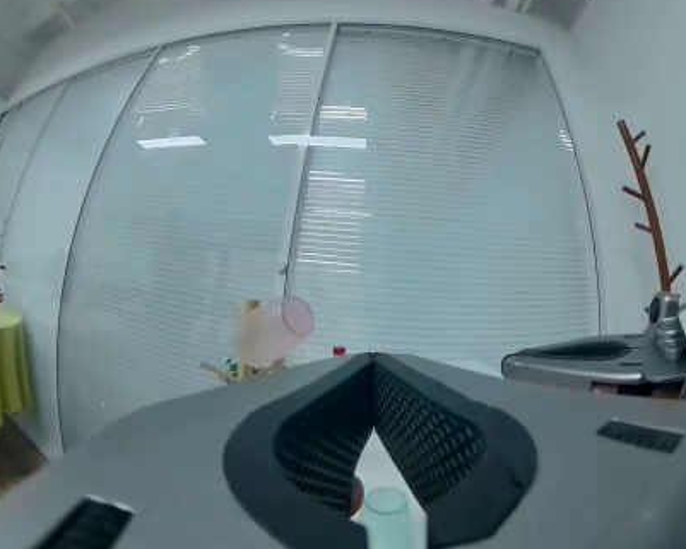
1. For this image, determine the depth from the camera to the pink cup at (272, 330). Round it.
~31cm
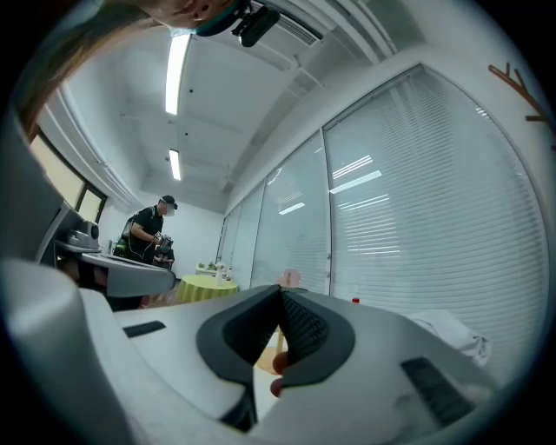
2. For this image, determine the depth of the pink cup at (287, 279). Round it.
~32cm
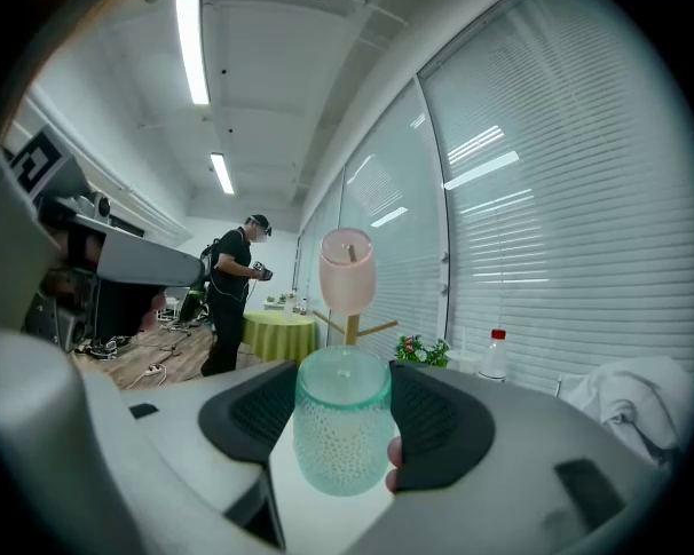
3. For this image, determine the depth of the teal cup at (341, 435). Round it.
~7cm
